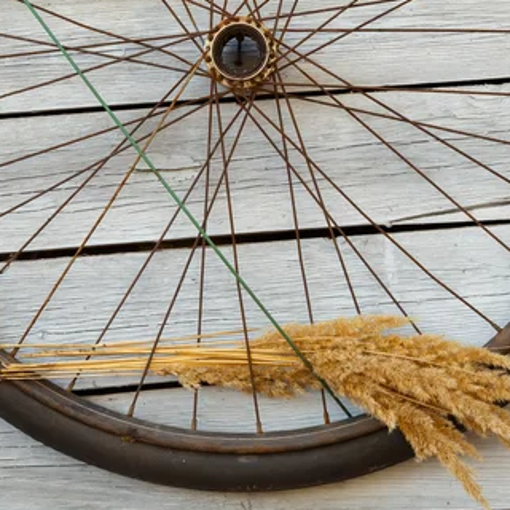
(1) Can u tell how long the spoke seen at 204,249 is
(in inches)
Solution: I make the spoke seen at 204,249 about 10.6 in.
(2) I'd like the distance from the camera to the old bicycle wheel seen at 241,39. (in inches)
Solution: Maybe 44.0 in.
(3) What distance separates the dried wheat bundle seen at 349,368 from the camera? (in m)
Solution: Its depth is about 1.090 m.
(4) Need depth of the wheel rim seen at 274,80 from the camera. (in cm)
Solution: Looks like 114.1 cm.
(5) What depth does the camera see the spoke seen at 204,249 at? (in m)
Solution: Roughly 1.153 m from the viewpoint.
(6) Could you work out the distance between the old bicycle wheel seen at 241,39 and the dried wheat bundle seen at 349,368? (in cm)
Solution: The distance is about 26.4 cm.
